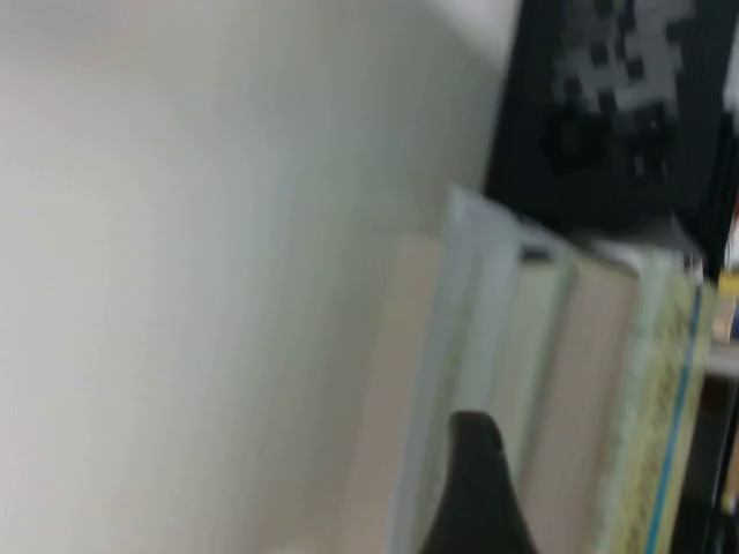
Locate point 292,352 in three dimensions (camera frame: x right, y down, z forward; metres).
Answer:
(-0.028, 0.026, 0.273)

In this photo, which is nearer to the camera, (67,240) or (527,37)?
(67,240)

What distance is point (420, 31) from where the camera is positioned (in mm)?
320

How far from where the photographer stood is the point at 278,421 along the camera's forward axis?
0.888 feet

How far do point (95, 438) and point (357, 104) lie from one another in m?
0.16

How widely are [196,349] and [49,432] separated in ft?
0.18

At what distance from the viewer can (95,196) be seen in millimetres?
192

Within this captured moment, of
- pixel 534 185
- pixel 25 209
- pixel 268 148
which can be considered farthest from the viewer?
pixel 534 185

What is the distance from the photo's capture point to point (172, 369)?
8.87 inches

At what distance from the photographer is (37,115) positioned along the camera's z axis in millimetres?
174

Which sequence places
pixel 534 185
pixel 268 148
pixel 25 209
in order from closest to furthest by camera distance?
pixel 25 209 < pixel 268 148 < pixel 534 185

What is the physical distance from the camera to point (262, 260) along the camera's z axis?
253 millimetres

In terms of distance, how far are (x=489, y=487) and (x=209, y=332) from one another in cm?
16.5

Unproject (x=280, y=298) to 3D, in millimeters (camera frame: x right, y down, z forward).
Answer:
(-32, 5, 263)

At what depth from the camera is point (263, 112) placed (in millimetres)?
242

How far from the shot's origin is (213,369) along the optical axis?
24.0 cm

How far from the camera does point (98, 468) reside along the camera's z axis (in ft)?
0.68

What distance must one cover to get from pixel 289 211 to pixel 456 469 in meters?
0.18

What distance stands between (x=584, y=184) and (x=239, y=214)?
17.9 centimetres

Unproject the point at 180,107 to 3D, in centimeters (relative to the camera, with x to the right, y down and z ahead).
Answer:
(-5.5, -5.4, 21.1)

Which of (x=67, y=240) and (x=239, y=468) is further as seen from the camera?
(x=239, y=468)

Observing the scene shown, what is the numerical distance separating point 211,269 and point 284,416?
7.2cm
